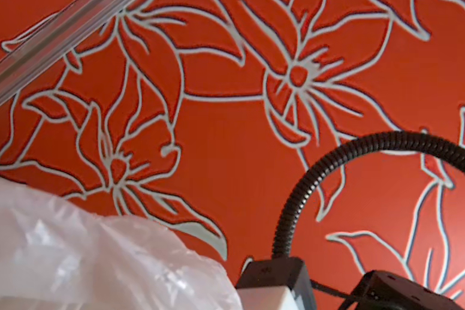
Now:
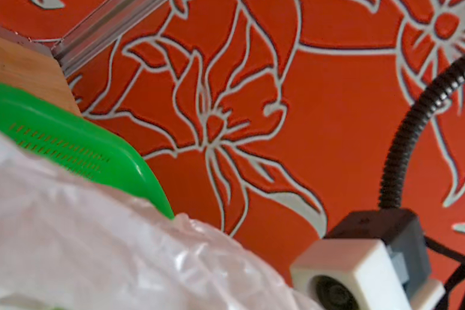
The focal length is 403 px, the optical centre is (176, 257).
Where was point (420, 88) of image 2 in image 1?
[285, 126]
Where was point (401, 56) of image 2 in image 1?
[268, 101]
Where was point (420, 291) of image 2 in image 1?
moved
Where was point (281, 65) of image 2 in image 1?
[171, 112]
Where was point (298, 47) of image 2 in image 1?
[183, 96]
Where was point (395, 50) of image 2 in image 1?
[262, 96]
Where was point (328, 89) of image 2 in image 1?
[213, 131]
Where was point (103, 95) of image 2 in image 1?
[7, 146]
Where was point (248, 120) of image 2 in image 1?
[148, 161]
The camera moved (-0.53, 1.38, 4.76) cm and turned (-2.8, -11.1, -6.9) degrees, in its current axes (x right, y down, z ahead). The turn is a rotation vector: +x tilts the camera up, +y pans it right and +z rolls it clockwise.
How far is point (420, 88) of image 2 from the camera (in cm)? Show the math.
Match in image 1: (285, 126)
Lens distortion: small, but non-square pixels can throw off triangulation
Estimated depth ~ 49.6 cm
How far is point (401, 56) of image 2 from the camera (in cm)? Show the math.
Match in image 1: (268, 101)
Lens distortion: small, but non-square pixels can throw off triangulation
Estimated depth ~ 49.6 cm
